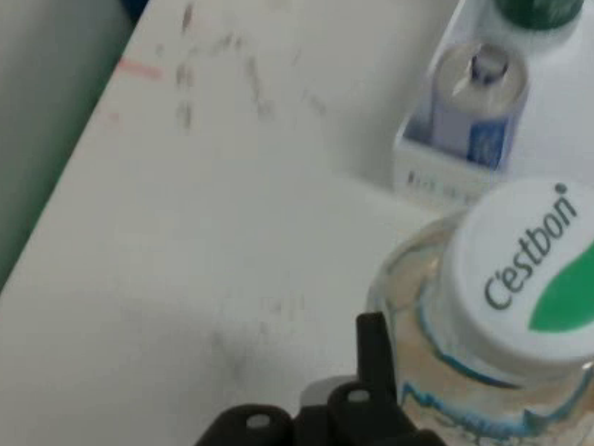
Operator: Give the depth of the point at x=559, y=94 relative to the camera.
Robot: 0.591 metres.
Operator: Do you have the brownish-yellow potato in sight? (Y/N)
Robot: N.
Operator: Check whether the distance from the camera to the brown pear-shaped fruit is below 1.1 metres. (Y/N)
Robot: I don't see a brown pear-shaped fruit.
